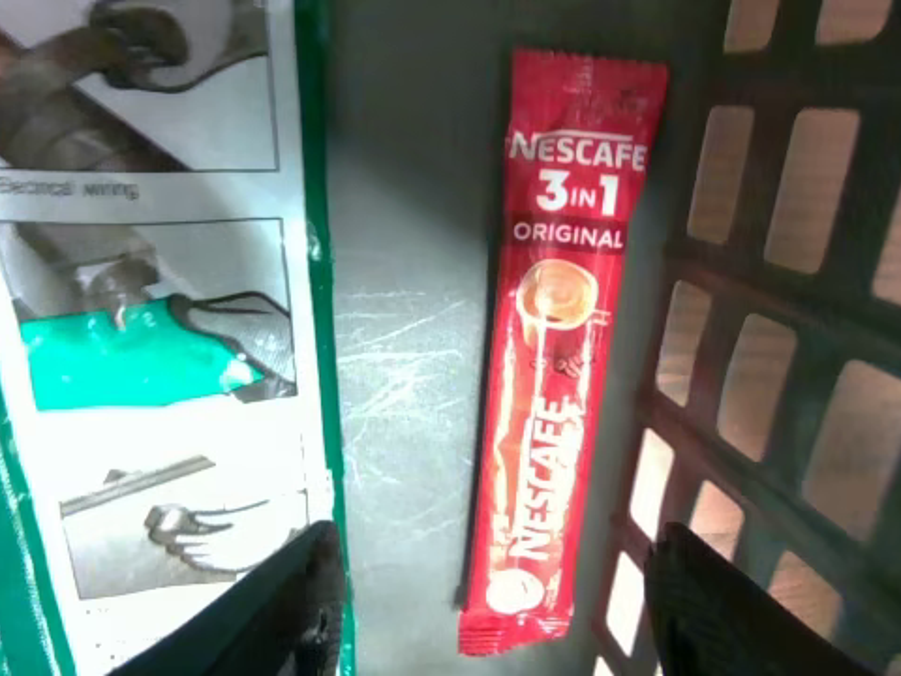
Projected onto the approach axis, the distance from the fingertips to the red packet @ [584, 100] comes to 6.8 centimeters.
In the plane normal to the approach direction, the tool must move to align with the red packet @ [584, 100] by 2.1 centimeters right and 6.1 centimeters up.
